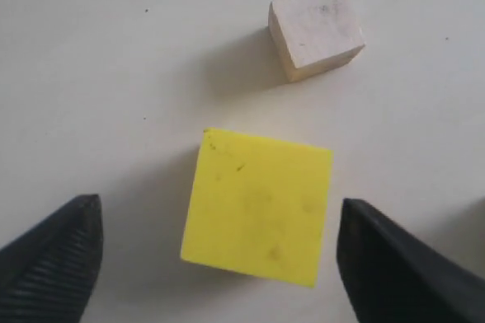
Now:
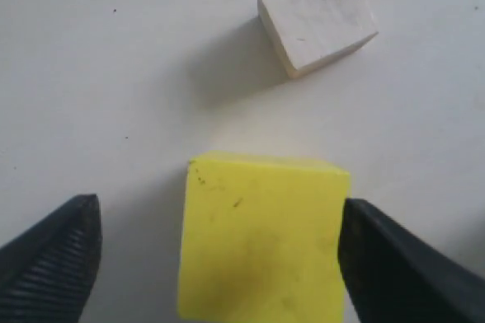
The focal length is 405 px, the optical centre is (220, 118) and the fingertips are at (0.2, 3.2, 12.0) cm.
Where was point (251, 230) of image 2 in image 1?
[250, 190]
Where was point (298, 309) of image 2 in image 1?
[282, 259]
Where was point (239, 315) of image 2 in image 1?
[233, 260]
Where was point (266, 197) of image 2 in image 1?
[265, 164]
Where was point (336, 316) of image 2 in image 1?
[313, 267]
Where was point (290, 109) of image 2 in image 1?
[288, 107]
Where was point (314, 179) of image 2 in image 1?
[304, 153]
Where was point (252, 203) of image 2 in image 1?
[253, 169]
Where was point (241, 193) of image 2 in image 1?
[244, 159]
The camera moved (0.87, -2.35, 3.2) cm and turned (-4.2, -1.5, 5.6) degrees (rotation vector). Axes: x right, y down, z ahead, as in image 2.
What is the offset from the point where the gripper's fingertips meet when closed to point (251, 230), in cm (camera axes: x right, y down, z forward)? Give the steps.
In image 1: (250, 190)
Lens distortion: small
With the camera's turn undone = (250, 190) rotated by (4.2, 1.5, -5.6) degrees = (266, 156)
Parallax in y = 156 - 230 = -74 px
Pixels from centre = 156 - 118 = 38 px
Depth = (focal length * move down - pixels from centre * move ahead) / parallax = (405 * (-2.35) - 38 * 3.2) / (-74) = (-951.75 - 121.6) / (-74) = -1073.35 / (-74) = 14.5 cm
Right of the camera = (x - centre x) * depth / focal length = (251 - 220) * 14.5 / 405 = 1.1 cm
Down from the camera = (y - centre y) * depth / focal length = (230 - 118) * 14.5 / 405 = 4.0 cm
From the fingertips = (right, down, depth) - fingertips = (1.1, 4.0, 14.5) - (0.2, 3.2, 12.0) = (0.9, 0.8, 2.5) cm
Is that point where the fingertips would close? no
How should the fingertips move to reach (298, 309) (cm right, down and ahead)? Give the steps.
In image 1: (282, 259)
Lens distortion: small
With the camera's turn undone = (282, 259) rotated by (4.2, 1.5, -5.6) degrees = (303, 220)
Parallax in y = 220 - 309 = -89 px
Pixels from centre = 220 - 118 = 102 px
Depth = (focal length * move down - pixels from centre * move ahead) / parallax = (405 * (-2.35) - 102 * 3.2) / (-89) = (-951.75 - 326.4) / (-89) = -1278.15 / (-89) = 14.4 cm
Right of the camera = (x - centre x) * depth / focal length = (298 - 220) * 14.4 / 405 = 2.8 cm
Down from the camera = (y - centre y) * depth / focal length = (309 - 118) * 14.4 / 405 = 6.8 cm
From the fingertips = (right, down, depth) - fingertips = (2.8, 6.8, 14.4) - (0.2, 3.2, 12.0) = (2.6, 3.6, 2.4) cm
Is that point where the fingertips would close? no
